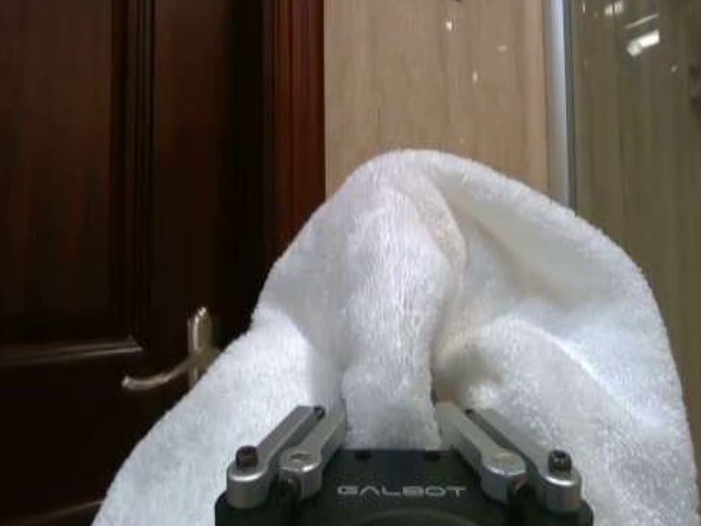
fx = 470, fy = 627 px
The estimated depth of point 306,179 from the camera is 588 mm.
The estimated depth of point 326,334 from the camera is 197 mm.
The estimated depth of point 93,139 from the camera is 577 mm.
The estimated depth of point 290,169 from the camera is 581 mm.
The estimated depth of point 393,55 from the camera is 684 mm.
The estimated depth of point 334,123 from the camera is 633 mm.
